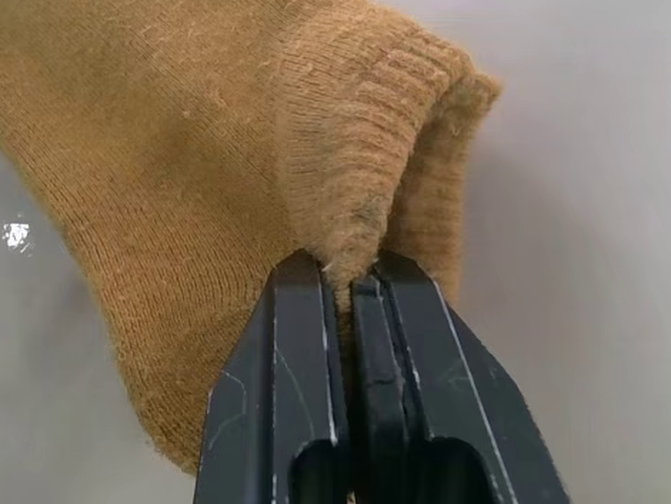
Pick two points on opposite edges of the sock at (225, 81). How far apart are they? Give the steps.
Actual size: about 7.7 cm
Edge pixels: (34, 192), (366, 1)
Size in pixels = sqrt((366 - 34)^2 + (192 - 1)^2) = 383 px
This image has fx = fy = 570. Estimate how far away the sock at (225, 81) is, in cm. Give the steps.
Distance = focal length * actual size / size in pixels = 570 * 7.7 / 383 = 11.5 cm
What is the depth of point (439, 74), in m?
0.09
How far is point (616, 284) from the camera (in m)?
0.11
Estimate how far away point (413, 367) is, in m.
0.06
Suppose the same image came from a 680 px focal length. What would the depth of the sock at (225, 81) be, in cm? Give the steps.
Distance = focal length * actual size / size in pixels = 680 * 7.7 / 383 = 13.7 cm
